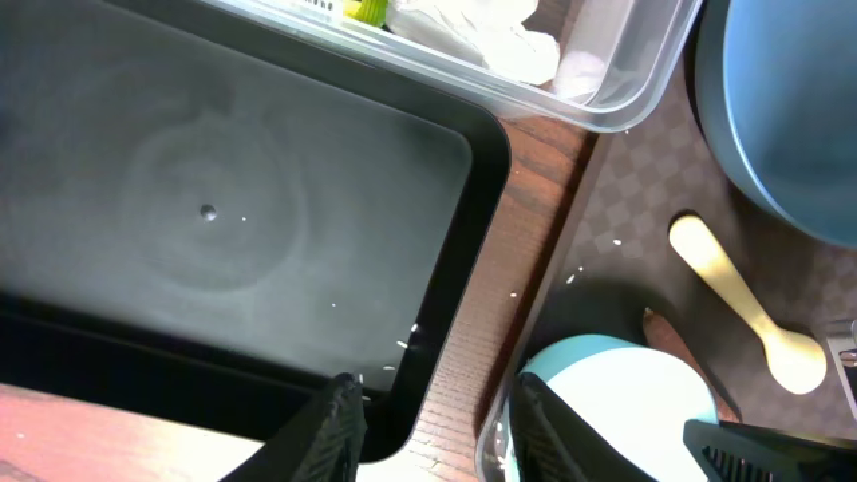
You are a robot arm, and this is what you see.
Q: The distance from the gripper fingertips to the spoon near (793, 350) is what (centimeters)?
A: 29.6 centimetres
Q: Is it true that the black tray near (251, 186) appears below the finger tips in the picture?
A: No
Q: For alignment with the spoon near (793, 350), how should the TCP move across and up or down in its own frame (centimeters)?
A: Right by 23.2 centimetres / down by 11.1 centimetres
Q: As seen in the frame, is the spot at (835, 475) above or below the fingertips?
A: Below
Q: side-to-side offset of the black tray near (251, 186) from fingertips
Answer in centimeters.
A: Left by 9.5 centimetres
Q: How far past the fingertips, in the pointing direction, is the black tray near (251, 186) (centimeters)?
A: 14.7 centimetres
